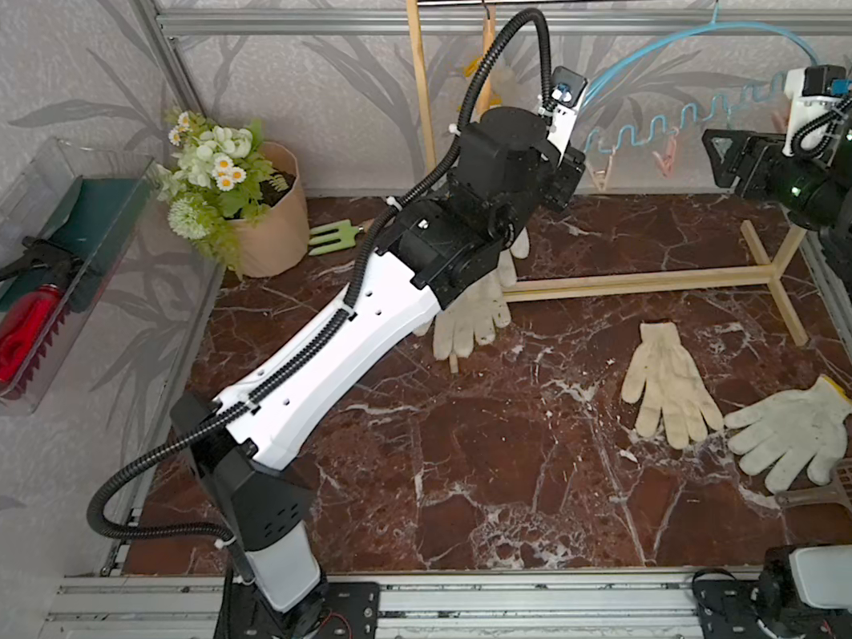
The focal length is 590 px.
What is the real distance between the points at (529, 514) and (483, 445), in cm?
11.9
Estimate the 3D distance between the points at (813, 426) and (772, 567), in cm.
30.2
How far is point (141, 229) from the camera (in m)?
0.77
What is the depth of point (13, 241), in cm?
69.0
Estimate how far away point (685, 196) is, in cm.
123.3
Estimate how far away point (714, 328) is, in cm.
102.8
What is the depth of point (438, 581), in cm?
78.4
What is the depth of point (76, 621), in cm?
75.7
